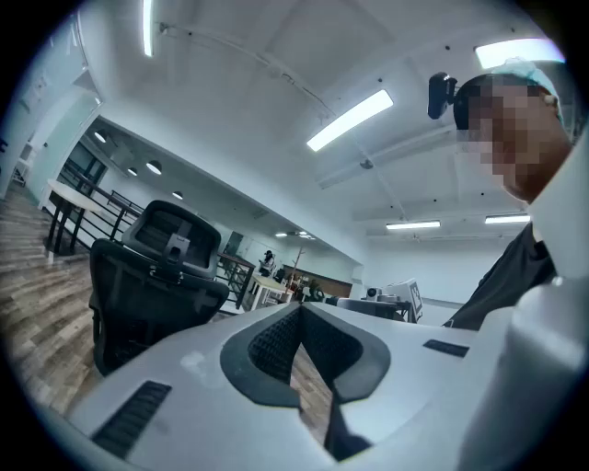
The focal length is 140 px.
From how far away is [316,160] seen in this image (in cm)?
289.9

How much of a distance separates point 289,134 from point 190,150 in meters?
1.944

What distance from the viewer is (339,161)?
8.802 feet

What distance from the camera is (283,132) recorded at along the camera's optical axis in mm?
2449

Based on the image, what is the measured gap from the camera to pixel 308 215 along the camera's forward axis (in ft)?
10.826

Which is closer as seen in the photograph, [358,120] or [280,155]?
[358,120]

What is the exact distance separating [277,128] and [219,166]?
4.535 ft

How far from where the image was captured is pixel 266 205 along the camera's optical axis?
2704 millimetres

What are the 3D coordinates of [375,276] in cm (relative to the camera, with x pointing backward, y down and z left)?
(-392.5, 130.9, -250.7)

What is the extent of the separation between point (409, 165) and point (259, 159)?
295.1 centimetres

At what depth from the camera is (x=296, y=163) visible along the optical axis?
3.156m

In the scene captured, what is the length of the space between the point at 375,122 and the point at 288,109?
1.483 metres

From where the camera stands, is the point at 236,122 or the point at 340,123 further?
the point at 236,122

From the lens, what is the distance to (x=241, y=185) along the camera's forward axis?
2.453 m

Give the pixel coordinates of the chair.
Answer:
[152,286]

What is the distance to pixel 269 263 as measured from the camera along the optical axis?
4.896 meters

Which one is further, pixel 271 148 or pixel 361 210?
pixel 361 210

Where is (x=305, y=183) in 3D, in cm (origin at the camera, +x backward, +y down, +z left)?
(-331.3, -127.8, -22.0)
